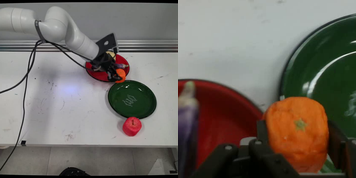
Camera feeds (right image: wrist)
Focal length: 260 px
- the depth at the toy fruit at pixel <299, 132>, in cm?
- 16.2 centimetres
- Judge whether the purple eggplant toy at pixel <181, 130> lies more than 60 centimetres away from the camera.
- no
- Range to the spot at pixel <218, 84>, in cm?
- 28.4 centimetres
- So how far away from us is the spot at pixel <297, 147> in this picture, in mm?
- 156 millimetres
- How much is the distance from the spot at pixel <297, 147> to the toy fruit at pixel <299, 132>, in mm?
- 10 millimetres
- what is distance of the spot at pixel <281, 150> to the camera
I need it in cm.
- 15.6 centimetres
